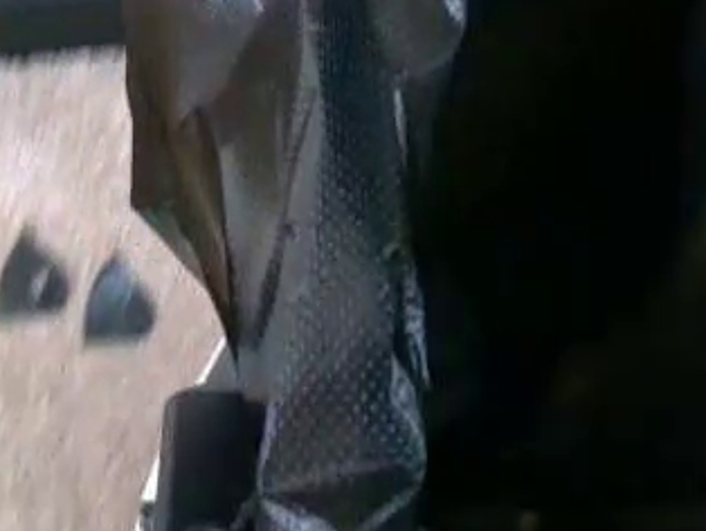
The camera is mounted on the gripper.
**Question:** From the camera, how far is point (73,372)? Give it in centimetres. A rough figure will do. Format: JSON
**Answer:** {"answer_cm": 42}

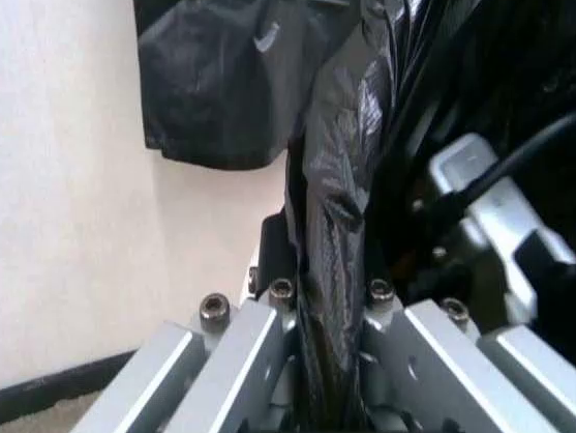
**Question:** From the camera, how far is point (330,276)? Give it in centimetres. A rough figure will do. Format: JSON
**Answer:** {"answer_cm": 9}

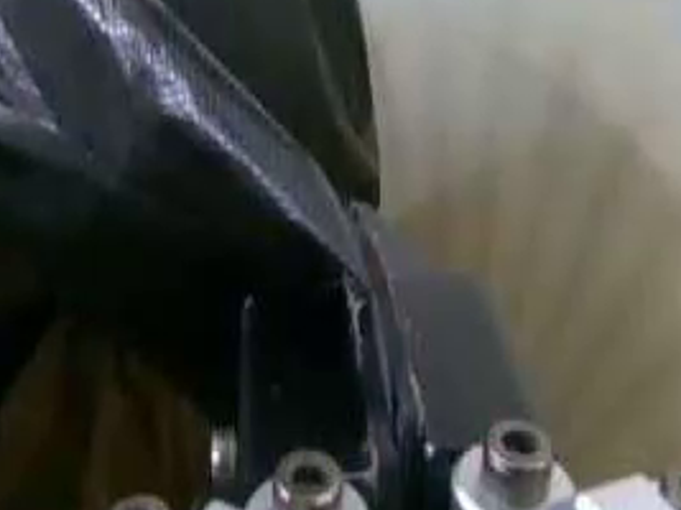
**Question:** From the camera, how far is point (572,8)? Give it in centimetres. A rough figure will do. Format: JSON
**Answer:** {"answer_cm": 22}

